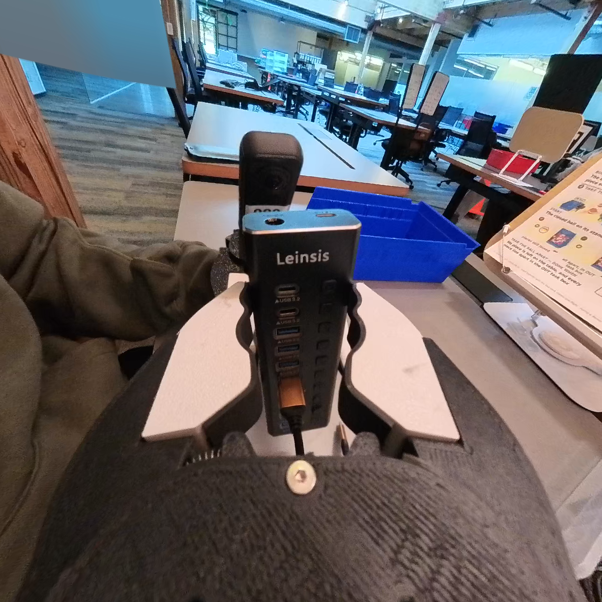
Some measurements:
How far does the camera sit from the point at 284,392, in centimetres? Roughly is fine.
15
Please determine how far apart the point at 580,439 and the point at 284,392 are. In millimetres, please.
430
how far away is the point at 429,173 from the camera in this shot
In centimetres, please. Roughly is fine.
486
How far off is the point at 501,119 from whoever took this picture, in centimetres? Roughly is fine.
469
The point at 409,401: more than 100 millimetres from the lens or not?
Nope
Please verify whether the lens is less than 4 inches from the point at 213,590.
Yep
